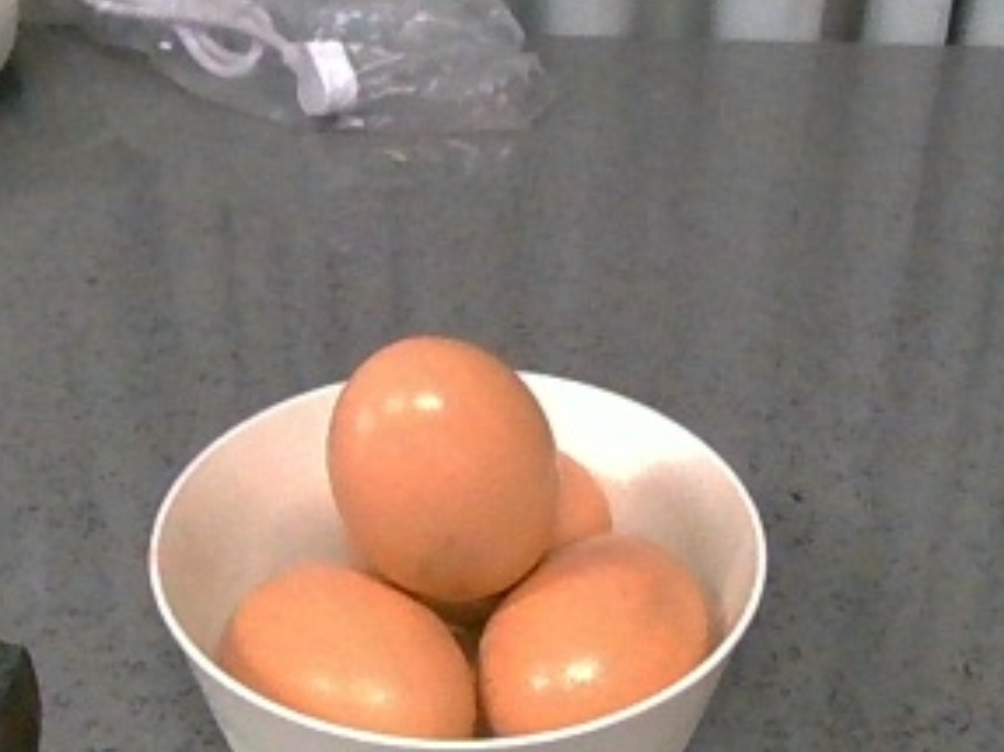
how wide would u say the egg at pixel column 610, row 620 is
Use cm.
4.5 centimetres
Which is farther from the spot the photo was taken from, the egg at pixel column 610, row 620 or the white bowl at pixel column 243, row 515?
the white bowl
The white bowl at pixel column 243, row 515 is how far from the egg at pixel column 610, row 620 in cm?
8.6 centimetres
